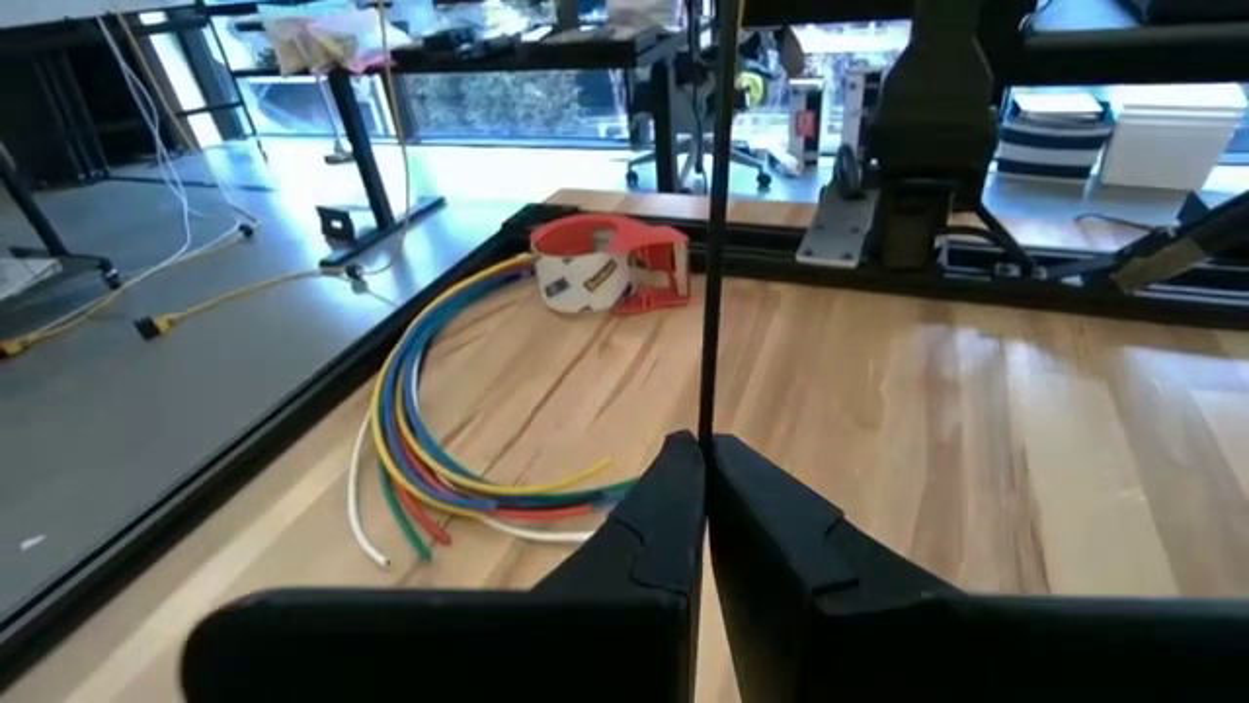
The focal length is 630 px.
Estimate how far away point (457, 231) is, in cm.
298.4
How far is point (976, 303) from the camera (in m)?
0.50
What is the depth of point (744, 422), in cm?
40.5
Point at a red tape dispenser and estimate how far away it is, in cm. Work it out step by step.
Position in the image: (613, 260)
Opposite edges: (535, 263), (687, 263)
Size in pixels = 687 − 535 = 152 px
Actual size ≈ 12.5 cm
Depth = focal length × actual size / size in pixels = 630 × 12.5 / 152 = 51.8 cm
